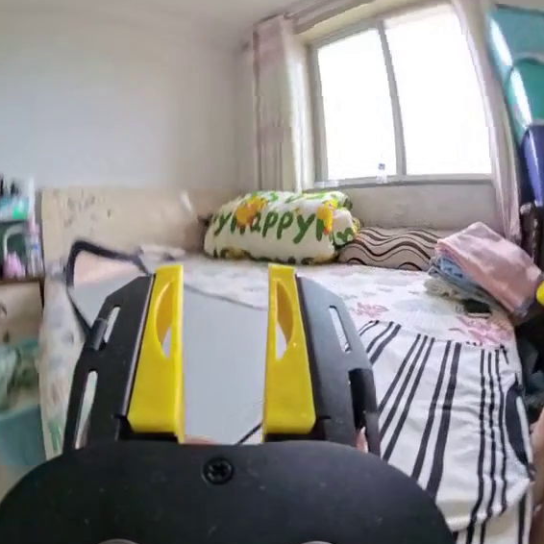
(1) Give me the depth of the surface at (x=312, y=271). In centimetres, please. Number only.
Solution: 144.4
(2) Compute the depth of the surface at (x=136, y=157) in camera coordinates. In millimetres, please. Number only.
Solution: 1948
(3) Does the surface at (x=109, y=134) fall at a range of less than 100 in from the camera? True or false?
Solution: true
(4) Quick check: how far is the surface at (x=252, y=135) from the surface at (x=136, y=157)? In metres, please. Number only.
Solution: 1.145
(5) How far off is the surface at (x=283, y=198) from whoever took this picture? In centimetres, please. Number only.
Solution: 182.4
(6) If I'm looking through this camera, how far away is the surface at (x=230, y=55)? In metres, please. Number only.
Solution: 2.479
